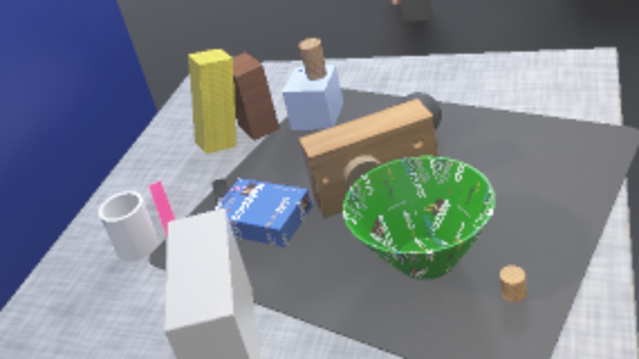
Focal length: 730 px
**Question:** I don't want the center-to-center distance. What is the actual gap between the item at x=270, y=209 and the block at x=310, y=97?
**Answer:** About 14.2cm

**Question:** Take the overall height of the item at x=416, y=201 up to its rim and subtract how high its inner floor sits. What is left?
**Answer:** About 7.3cm

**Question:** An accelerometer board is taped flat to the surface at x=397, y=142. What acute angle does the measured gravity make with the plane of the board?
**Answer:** About 1 degree

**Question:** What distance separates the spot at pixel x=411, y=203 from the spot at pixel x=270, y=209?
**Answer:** About 15.8cm

